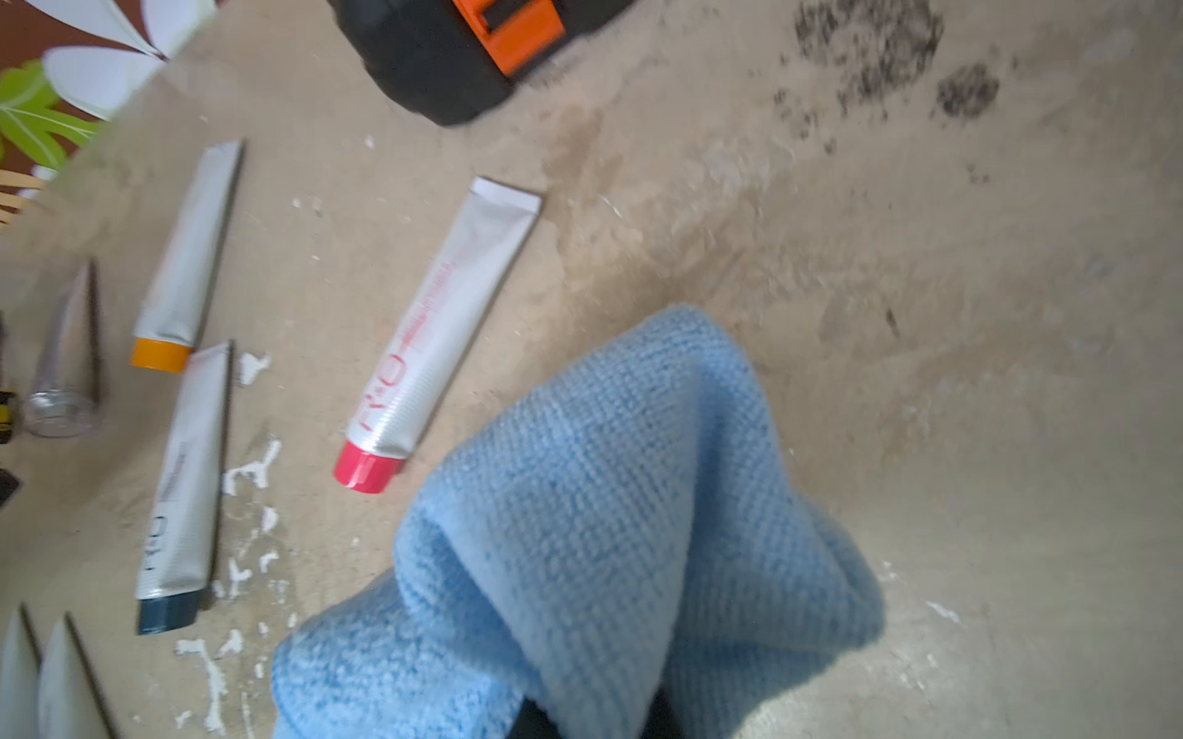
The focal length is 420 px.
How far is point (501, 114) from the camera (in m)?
0.233
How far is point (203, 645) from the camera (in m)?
0.271
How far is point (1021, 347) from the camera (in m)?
0.139
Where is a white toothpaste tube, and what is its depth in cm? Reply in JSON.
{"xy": [499, 214], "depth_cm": 21.8}
